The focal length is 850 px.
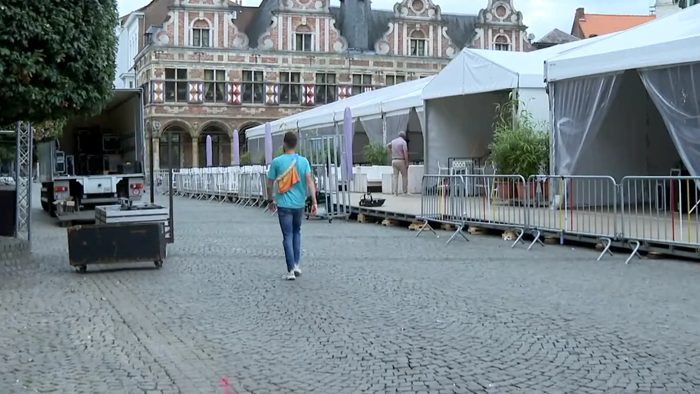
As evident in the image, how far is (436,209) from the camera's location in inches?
532

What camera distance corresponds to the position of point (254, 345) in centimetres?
571

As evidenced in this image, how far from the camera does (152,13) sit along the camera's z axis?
56.1 meters

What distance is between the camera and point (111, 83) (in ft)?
33.2

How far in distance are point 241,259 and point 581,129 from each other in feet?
19.0

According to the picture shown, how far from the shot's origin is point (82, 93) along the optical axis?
9.43 metres

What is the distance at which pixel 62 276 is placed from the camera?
370 inches

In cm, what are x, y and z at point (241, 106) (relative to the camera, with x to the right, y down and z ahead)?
(-611, -515, 4842)

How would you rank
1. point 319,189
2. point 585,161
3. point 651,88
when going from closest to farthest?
1. point 651,88
2. point 585,161
3. point 319,189

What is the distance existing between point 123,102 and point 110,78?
27.2ft

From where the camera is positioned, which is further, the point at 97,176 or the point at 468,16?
the point at 468,16

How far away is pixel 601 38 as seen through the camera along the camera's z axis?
14997mm

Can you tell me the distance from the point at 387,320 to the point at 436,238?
20.2 feet

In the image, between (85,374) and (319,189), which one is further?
(319,189)

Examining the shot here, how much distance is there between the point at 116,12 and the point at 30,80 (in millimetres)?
1683

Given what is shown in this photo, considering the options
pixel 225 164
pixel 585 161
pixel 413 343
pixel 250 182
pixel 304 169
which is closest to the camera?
pixel 413 343

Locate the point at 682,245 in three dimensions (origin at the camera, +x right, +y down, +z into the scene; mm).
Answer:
(3588, 523, 9052)

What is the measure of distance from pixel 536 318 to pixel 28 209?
25.4 feet

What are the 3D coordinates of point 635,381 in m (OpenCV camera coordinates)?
(1.55, 1.01, 4.60)

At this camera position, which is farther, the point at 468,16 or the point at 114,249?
the point at 468,16

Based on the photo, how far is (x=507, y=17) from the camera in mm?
52712

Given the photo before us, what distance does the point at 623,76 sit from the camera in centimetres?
1311

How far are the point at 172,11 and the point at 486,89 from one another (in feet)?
109
